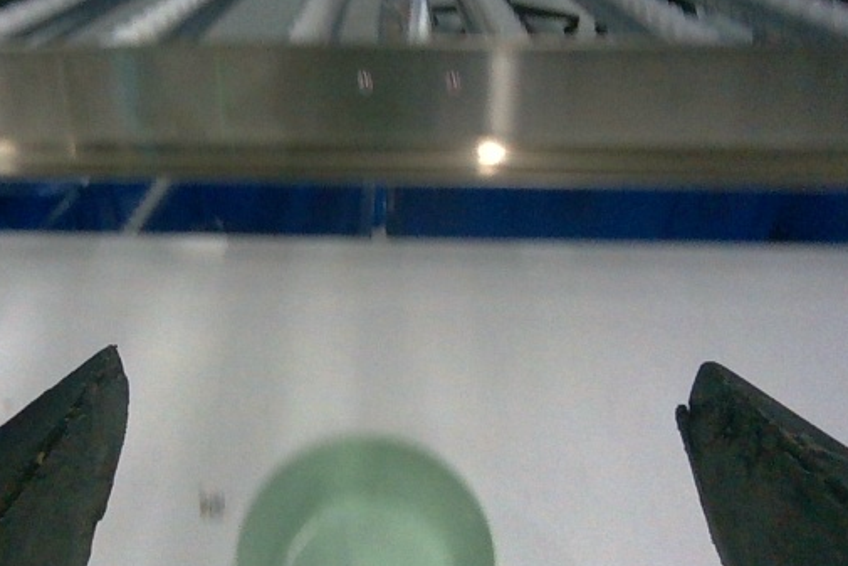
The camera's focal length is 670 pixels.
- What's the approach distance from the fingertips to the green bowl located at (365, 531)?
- 148 millimetres
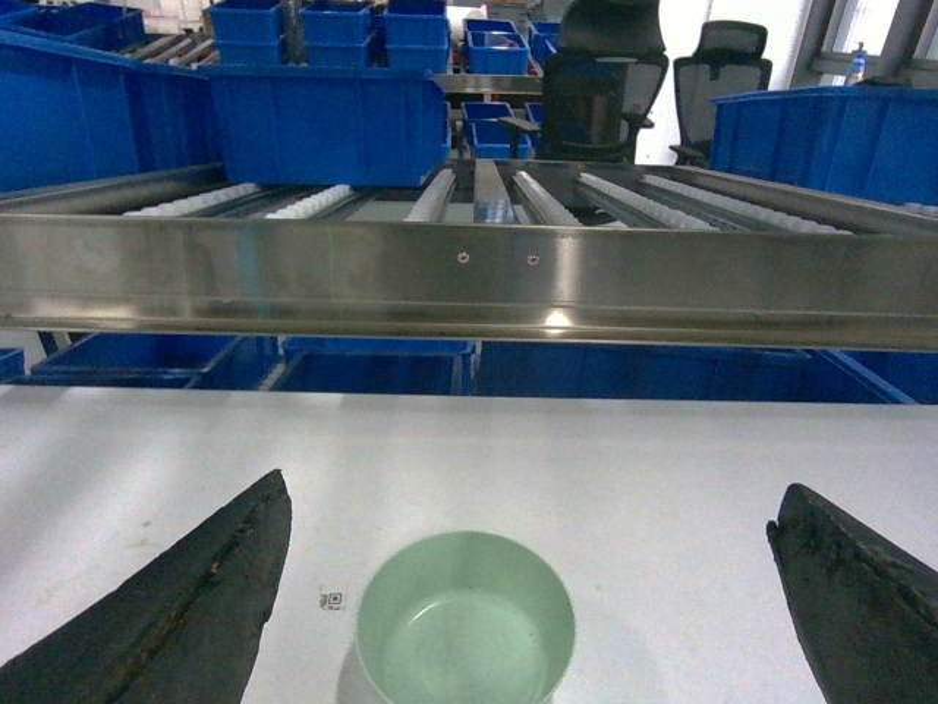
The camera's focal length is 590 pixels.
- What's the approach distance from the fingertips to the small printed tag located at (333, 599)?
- 171 millimetres
